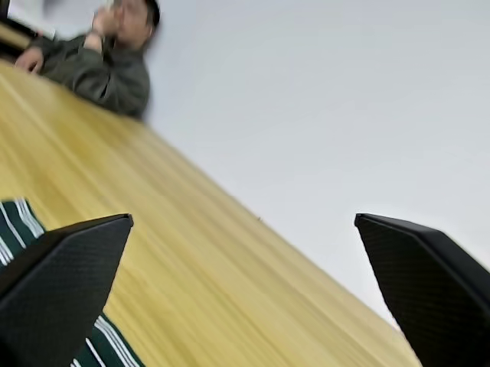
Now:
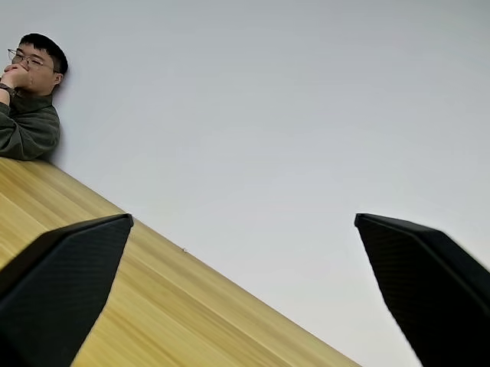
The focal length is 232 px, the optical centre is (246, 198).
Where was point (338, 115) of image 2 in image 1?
out of view
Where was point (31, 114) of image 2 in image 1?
[124, 67]
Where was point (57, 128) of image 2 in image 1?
[146, 83]
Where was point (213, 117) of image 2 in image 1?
[312, 66]
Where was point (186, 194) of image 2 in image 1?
[269, 158]
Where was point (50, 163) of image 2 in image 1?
[141, 120]
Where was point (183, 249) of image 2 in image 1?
[259, 219]
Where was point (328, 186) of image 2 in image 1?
[465, 161]
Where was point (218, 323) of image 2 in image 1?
[304, 307]
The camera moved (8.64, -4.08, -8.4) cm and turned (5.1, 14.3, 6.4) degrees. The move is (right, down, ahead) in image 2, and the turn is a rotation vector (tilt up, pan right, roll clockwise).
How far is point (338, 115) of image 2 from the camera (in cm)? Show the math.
Match in image 1: out of view, so can't triangulate
Depth by eye ≈ 71.1 cm
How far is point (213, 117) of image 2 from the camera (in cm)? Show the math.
Match in image 1: (312, 66)
Lens distortion: small
Without the rotation = (312, 66) rotated by (-5.1, -14.3, -6.4) degrees = (238, 93)
Shift in x = 238 - 213 = 25 px
Pixels from centre = 238 - 246 = -8 px
Depth = (focal length · move right - pixels from centre · move ahead) / shift = (232 · 8.64 - (-8) · (-8.4)) / 25 = (2004.48 - 67.2) / 25 = 1937.28 / 25 = 77.5 cm
